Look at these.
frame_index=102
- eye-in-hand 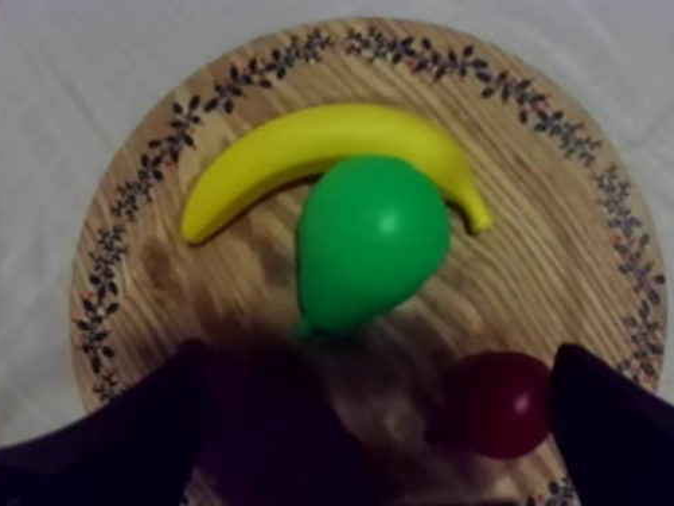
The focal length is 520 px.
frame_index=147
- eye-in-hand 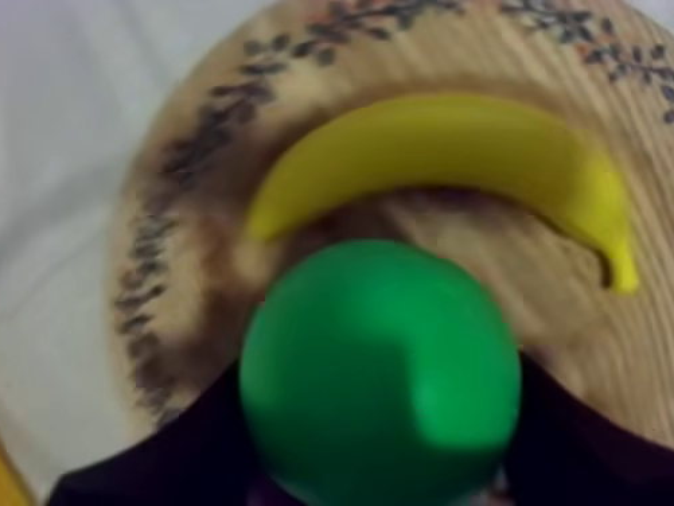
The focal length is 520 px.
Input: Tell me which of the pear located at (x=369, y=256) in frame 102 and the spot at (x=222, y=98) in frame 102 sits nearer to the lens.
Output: The pear located at (x=369, y=256) in frame 102.
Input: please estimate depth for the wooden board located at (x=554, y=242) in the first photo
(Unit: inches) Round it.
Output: 10 in.
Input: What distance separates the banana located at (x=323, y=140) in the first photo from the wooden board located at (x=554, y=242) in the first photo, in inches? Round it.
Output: 5 in.
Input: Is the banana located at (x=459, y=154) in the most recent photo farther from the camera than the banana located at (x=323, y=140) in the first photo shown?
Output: No.
